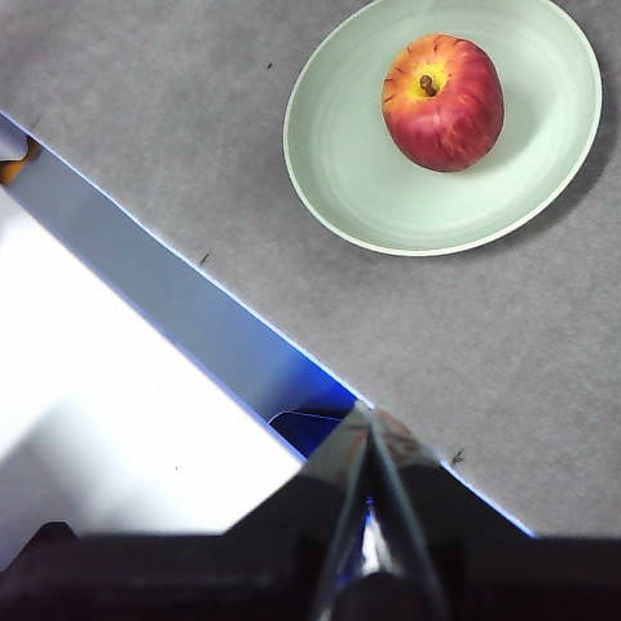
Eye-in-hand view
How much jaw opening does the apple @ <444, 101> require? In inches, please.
2.8 inches or so.
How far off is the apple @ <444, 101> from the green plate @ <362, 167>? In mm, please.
They're about 90 millimetres apart.
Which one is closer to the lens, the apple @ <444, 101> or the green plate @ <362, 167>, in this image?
The apple is in front.
